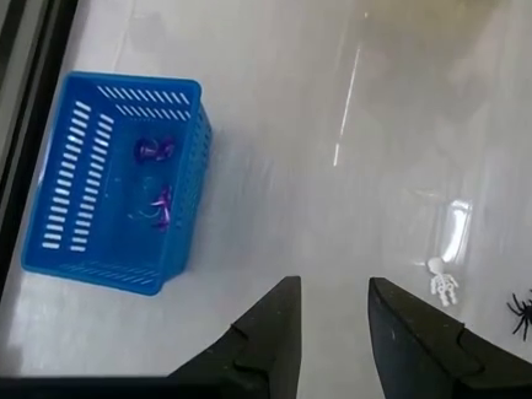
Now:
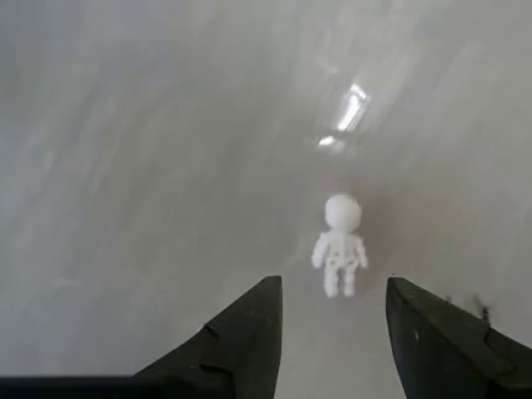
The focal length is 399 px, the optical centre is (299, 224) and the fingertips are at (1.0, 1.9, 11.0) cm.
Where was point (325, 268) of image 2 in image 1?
[439, 293]
